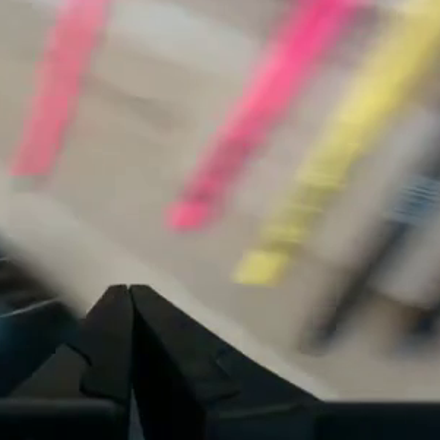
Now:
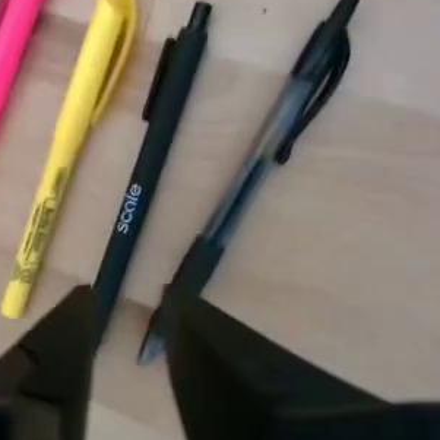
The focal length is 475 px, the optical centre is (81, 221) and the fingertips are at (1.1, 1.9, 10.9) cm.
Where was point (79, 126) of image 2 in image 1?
[379, 113]
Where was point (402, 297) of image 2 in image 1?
out of view
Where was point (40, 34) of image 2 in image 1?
[349, 23]
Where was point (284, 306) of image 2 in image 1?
out of view
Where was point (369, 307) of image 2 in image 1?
out of view
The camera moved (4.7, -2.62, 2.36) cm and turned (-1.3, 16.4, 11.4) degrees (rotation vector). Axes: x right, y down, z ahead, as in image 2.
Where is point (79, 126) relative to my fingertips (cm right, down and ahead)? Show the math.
Match in image 1: (379, 113)
Lens distortion: small
Without the rotation = (379, 113) rotated by (1.3, -16.4, -11.4) degrees = (192, 77)
Shift in x = 192 - 79 = 113 px
Pixels from centre = 192 - 81 = 111 px
Depth = (focal length * move right - pixels from centre * move ahead) / shift = (475 * 4.7 - 111 * 2.36) / 113 = (2232.5 - 261.96) / 113 = 1970.54 / 113 = 17.4 cm
Right of the camera = (x - centre x) * depth / focal length = (79 - 81) * 17.4 / 475 = -0.1 cm
Down from the camera = (y - centre y) * depth / focal length = (126 - 221) * 17.4 / 475 = -3.5 cm
Offset = (right, down, depth) - fingertips = (-0.1, -3.5, 17.4) - (1.1, 1.9, 10.9) = (-1.2, -5.4, 6.5) cm
Between the fingers? no
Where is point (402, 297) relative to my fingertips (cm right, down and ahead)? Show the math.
Match in image 1: out of view, so can't triangulate
Depth by eye ~ 15.8 cm
Right of the camera = (x - centre x) * depth / focal length = (402 - 81) * 15.8 / 475 = 10.7 cm
Down from the camera = (y - centre y) * depth / focal length = (297 - 221) * 15.8 / 475 = 2.5 cm
Offset = (right, down, depth) - fingertips = (10.7, 2.5, 15.8) - (1.1, 1.9, 10.9) = (9.6, 0.6, 4.9) cm
Between the fingers? no
